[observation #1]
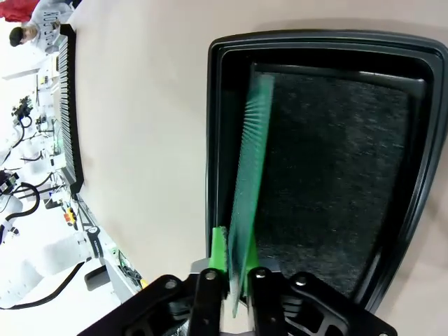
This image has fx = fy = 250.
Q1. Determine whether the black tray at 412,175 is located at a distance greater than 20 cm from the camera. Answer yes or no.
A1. No.

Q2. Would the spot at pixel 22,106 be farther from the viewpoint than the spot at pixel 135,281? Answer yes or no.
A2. Yes.

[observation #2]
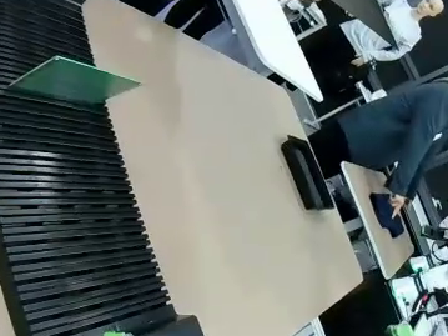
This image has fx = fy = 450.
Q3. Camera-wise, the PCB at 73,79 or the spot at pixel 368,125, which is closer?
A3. PCB at 73,79

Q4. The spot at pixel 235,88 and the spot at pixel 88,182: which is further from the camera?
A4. spot at pixel 235,88

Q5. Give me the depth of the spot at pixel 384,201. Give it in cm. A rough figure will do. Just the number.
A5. 236

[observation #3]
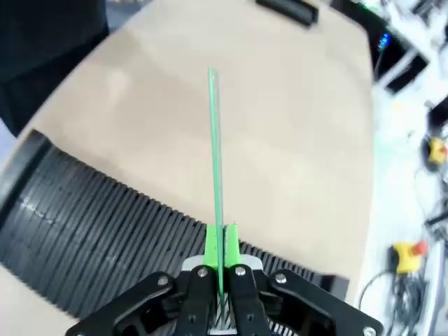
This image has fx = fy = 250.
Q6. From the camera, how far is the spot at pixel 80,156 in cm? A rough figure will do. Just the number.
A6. 32

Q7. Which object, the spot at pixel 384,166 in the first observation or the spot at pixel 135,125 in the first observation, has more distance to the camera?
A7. spot at pixel 135,125 in the first observation

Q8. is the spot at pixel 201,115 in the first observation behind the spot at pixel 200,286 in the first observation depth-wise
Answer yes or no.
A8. Yes.

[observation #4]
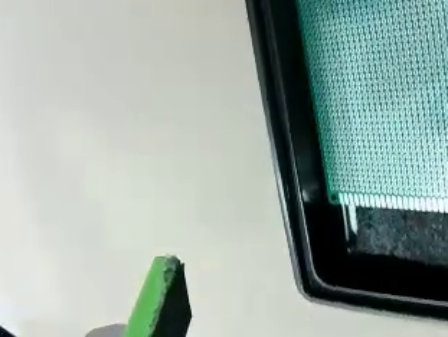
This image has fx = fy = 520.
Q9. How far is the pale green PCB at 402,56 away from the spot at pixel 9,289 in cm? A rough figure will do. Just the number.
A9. 54

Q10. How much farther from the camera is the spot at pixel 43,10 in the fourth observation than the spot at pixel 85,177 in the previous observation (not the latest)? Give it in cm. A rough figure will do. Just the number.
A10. 6

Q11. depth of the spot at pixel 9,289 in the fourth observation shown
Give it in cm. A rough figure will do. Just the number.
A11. 58

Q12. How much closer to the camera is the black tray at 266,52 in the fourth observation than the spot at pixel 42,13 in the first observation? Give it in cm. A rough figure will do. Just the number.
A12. 117

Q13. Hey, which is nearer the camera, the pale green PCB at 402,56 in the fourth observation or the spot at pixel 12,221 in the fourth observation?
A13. pale green PCB at 402,56 in the fourth observation

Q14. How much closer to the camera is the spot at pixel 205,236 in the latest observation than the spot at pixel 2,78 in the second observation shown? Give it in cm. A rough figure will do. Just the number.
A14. 9

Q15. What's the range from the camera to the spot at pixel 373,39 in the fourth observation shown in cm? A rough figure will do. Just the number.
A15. 19

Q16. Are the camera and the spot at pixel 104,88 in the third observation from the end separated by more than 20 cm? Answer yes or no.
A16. Yes.

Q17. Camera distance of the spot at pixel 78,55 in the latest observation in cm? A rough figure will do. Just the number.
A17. 33

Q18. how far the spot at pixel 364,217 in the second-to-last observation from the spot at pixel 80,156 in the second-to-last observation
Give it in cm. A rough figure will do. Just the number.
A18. 47

